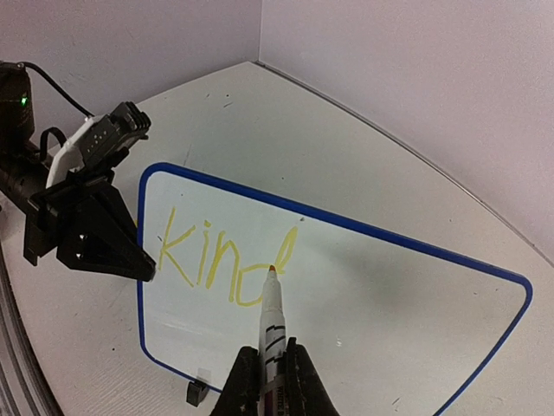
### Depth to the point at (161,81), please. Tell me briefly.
About 63.5 centimeters from the camera.

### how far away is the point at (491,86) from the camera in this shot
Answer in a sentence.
I'd estimate 39.3 centimeters.

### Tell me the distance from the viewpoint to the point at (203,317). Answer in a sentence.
It's 22.2 centimeters away.

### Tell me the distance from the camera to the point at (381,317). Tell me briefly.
Around 18.2 centimeters.

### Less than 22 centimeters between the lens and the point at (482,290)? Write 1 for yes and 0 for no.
1

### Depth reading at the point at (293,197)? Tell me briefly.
45.0 centimeters, roughly.

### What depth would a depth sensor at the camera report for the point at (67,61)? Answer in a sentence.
I'd estimate 43.9 centimeters.

